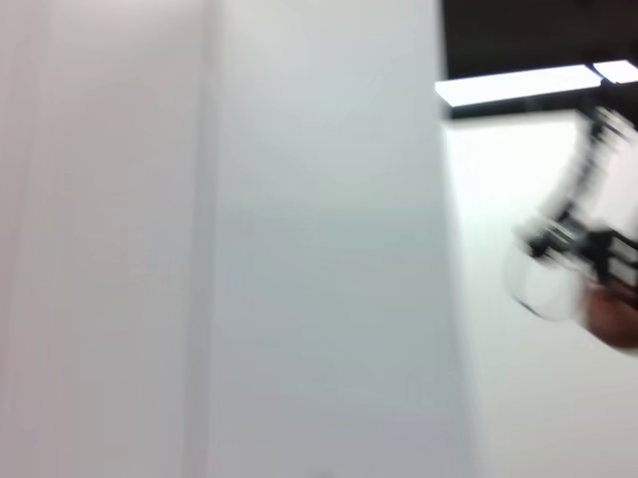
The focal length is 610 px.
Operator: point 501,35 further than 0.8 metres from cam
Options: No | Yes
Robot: Yes
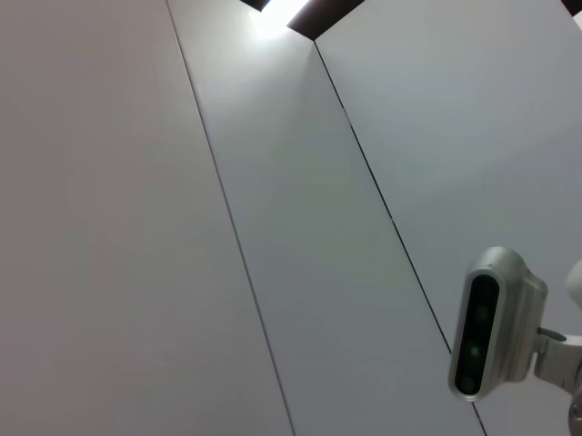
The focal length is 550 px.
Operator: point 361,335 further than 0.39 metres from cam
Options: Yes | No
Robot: Yes
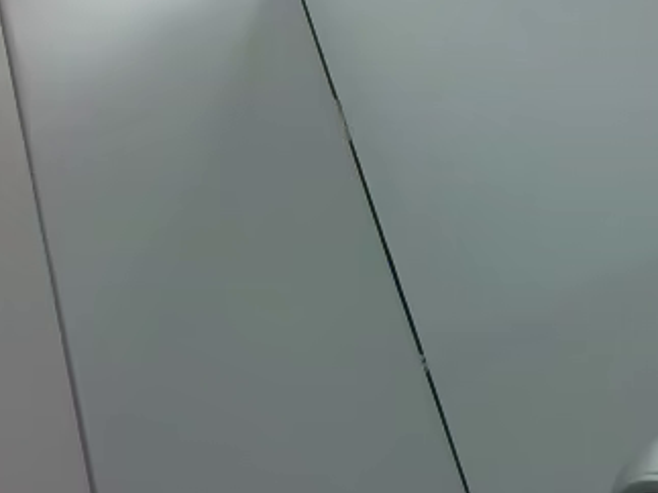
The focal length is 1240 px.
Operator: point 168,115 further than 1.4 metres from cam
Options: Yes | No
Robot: No
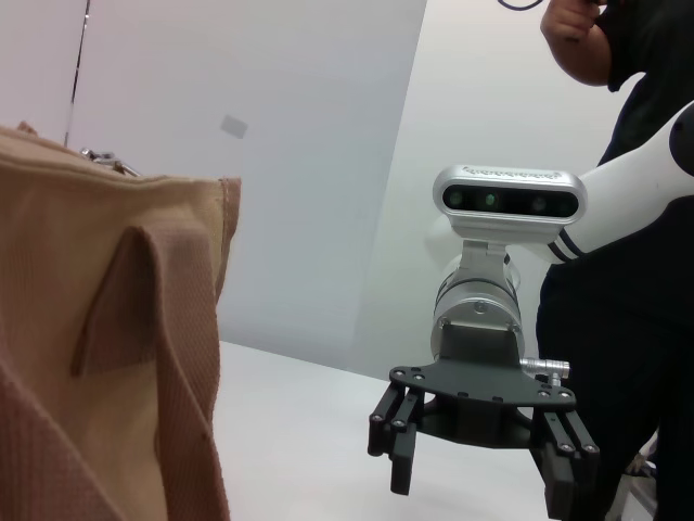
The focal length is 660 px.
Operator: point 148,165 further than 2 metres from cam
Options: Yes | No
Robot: No
